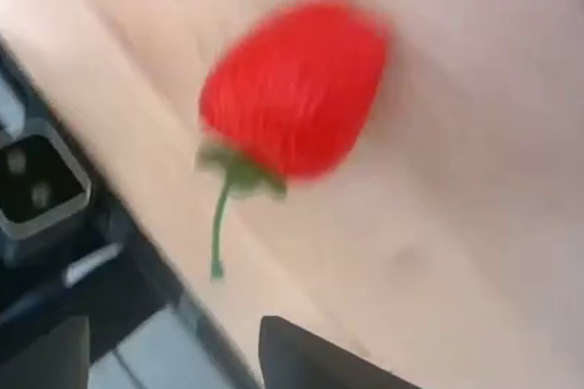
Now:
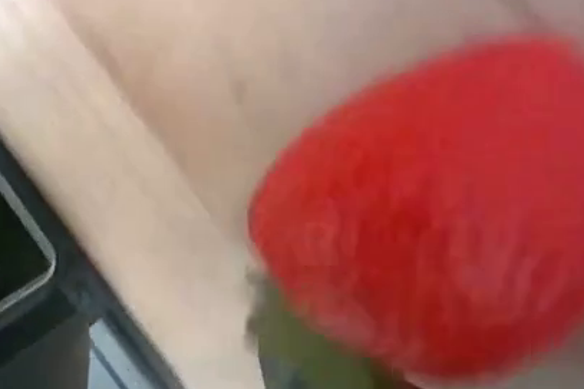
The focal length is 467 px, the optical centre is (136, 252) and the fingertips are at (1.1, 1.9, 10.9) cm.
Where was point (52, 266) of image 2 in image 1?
[87, 192]
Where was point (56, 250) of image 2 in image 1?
[90, 181]
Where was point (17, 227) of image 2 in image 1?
[63, 166]
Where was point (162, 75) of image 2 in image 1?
[159, 49]
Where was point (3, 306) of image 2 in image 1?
[54, 214]
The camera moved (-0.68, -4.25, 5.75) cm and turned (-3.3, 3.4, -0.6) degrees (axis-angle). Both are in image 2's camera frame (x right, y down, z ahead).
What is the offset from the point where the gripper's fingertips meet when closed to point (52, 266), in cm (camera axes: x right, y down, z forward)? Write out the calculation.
In image 1: (87, 192)
Lens distortion: small
With the camera's turn undone = (87, 192) rotated by (3.3, -3.4, 0.6) degrees = (59, 163)
Parallax in y = 163 − 266 = -103 px
Pixels from centre = 163 − 252 = -89 px
Depth = (focal length × move down − pixels from centre × move ahead) ÷ parallax = (467 × (-4.25) − (-89) × 5.75) ÷ (-103) = (-1984.75 − (-511.75)) ÷ (-103) = -1473 ÷ (-103) = 14.3 cm
Right of the camera = (x − centre x) × depth ÷ focal length = (52 − 136) × 14.3 ÷ 467 = -2.6 cm
Down from the camera = (y − centre y) × depth ÷ focal length = (266 − 252) × 14.3 ÷ 467 = 0.4 cm
Offset = (right, down, depth) − fingertips = (-2.6, 0.4, 14.3) − (1.1, 1.9, 10.9) = (-3.7, -1.5, 3.4) cm
Between the fingers? no
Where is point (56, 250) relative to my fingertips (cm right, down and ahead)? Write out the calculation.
In image 1: (90, 181)
Lens distortion: small
With the camera's turn undone = (90, 181) rotated by (3.3, -3.4, 0.6) degrees = (62, 152)
Parallax in y = 152 − 250 = -98 px
Pixels from centre = 152 − 252 = -100 px
Depth = (focal length × move down − pixels from centre × move ahead) ÷ parallax = (467 × (-4.25) − (-100) × 5.75) ÷ (-98) = (-1984.75 − (-575)) ÷ (-98) = -1409.75 ÷ (-98) = 14.4 cm
Right of the camera = (x − centre x) × depth ÷ focal length = (56 − 136) × 14.4 ÷ 467 = -2.5 cm
Down from the camera = (y − centre y) × depth ÷ focal length = (250 − 252) × 14.4 ÷ 467 = -0.1 cm
Offset = (right, down, depth) − fingertips = (-2.5, -0.1, 14.4) − (1.1, 1.9, 10.9) = (-3.6, -2.0, 3.5) cm
Between the fingers? no
